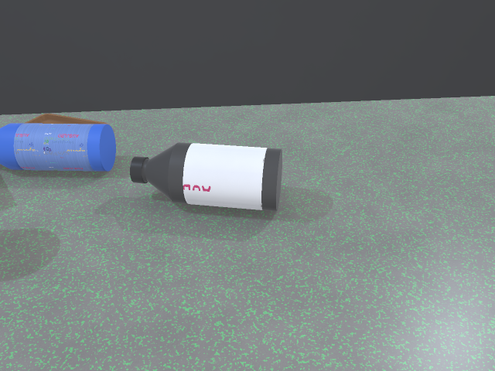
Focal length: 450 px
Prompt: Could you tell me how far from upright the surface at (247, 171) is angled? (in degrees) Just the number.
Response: 41

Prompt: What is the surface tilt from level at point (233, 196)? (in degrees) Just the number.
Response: 82

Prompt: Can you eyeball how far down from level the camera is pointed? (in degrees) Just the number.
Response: 31

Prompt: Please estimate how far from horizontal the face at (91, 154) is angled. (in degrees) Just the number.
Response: 81

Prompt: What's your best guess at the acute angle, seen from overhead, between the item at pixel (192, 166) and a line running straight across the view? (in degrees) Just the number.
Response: 9

